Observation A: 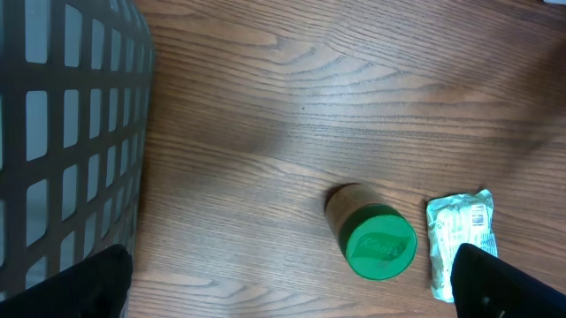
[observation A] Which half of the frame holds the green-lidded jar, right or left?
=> right
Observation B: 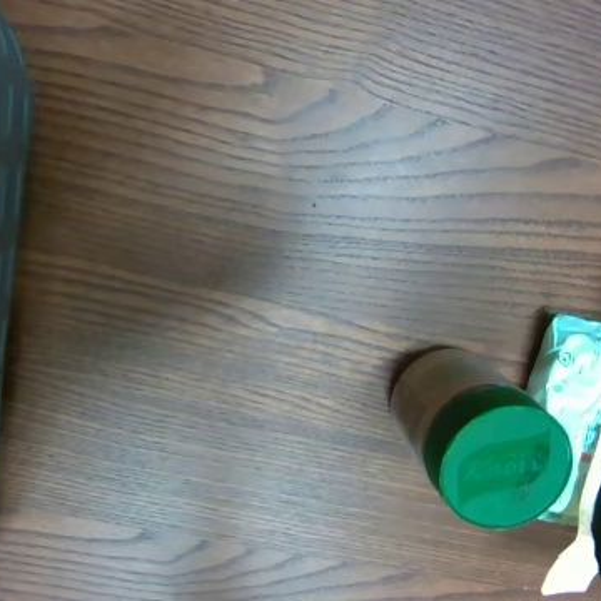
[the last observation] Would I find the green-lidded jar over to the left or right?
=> right
